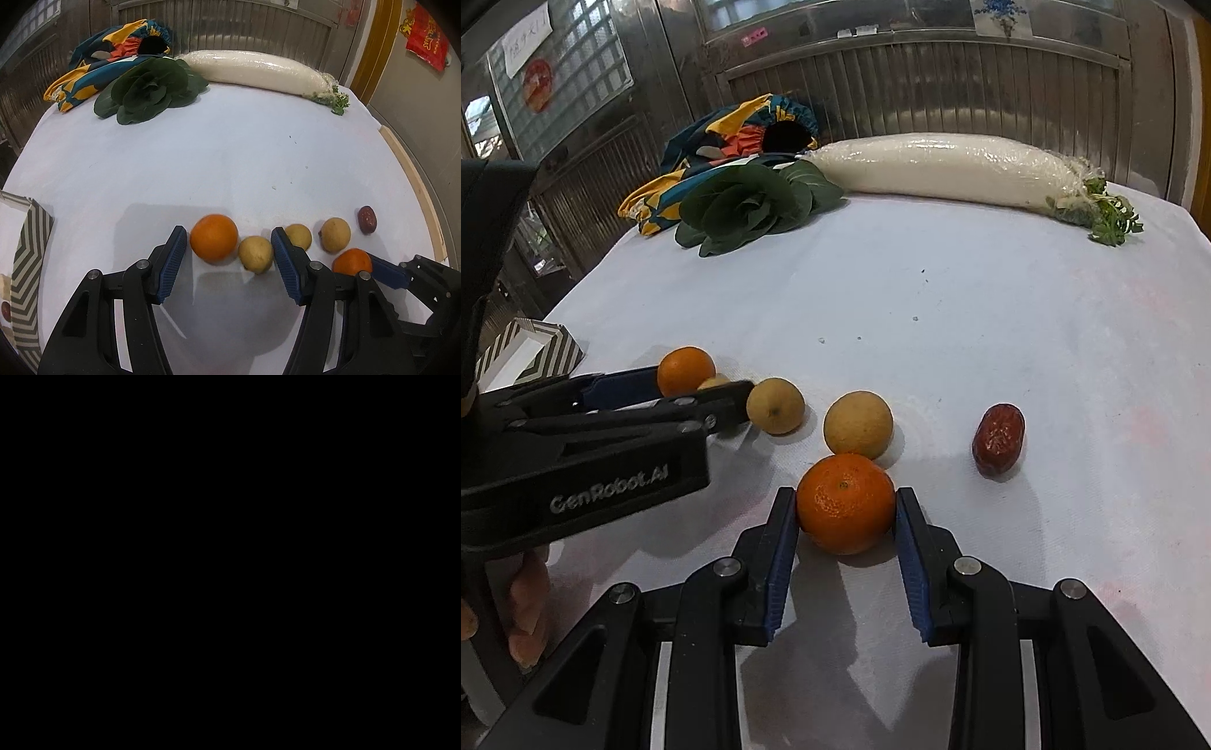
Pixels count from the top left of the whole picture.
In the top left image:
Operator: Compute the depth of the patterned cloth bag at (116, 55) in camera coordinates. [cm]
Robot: 25.9
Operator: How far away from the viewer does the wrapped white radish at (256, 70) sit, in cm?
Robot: 24.8
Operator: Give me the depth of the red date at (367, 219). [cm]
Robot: 13.2
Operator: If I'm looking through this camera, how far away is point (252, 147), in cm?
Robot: 18.5
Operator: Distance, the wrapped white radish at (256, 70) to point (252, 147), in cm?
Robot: 16.8
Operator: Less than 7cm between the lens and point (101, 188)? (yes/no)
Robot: no
